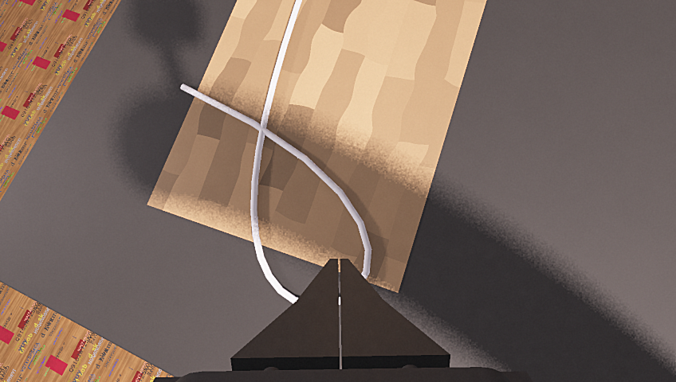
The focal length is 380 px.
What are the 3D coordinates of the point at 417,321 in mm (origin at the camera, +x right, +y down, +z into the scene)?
(69, 114, 331)

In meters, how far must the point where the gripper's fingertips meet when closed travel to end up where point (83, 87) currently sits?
0.407

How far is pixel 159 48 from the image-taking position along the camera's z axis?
1.374ft

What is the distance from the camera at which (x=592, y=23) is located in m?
0.375

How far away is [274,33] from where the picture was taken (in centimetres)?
40.8

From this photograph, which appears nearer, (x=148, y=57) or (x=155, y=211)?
(x=155, y=211)

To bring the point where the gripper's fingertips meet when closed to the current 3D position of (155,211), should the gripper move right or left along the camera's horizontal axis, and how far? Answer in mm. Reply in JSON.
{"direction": "left", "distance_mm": 180}

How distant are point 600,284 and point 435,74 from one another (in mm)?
239

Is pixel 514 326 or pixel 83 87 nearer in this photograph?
pixel 514 326

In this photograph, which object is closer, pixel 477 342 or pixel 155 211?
pixel 477 342

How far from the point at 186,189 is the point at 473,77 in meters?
0.304

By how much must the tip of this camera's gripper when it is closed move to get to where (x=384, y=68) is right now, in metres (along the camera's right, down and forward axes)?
(0.047, -0.161, 0.224)

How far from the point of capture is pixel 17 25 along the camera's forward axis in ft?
4.867

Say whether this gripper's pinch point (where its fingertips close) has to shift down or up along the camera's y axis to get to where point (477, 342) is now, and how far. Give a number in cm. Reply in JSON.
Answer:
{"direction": "down", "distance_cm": 9.2}

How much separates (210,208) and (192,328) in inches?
4.36

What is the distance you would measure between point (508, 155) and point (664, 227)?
14.1cm

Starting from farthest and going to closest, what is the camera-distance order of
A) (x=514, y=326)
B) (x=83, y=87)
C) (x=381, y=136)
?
(x=83, y=87)
(x=381, y=136)
(x=514, y=326)

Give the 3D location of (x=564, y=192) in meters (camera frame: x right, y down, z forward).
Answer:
(0.203, 0.002, 0.342)

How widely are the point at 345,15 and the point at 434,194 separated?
0.695 ft

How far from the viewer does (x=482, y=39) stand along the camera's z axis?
0.383 m

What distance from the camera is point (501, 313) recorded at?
12.81 inches

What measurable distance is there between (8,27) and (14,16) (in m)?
0.051

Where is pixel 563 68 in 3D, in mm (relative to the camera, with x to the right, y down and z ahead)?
(217, -119, 368)

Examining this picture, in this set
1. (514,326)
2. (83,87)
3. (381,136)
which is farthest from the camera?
(83,87)

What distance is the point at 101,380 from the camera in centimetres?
115.3

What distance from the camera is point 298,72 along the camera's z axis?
15.53 inches

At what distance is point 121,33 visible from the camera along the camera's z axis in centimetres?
42.8
